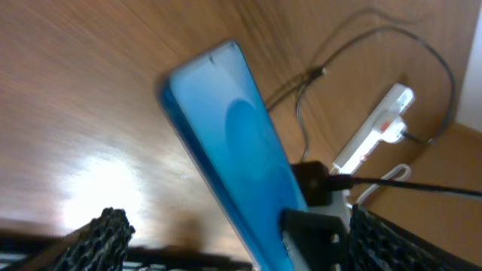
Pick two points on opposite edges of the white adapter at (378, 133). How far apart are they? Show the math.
Real size ≈ 6.1 cm
Endpoints: (364, 122), (390, 142)
Apparent size = √((390 - 364)² + (142 - 122)²) = 33 px
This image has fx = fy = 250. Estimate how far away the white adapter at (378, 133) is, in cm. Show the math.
Distance from the camera = focal length · real size / apparent size = 250 · 6.1 / 33 = 46.2 cm
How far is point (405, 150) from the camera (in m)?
0.72
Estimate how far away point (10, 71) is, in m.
0.18
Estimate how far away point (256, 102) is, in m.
0.15
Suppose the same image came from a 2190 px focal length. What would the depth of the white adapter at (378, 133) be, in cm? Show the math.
Distance from the camera = focal length · real size / apparent size = 2190 · 6.1 / 33 = 404.8 cm
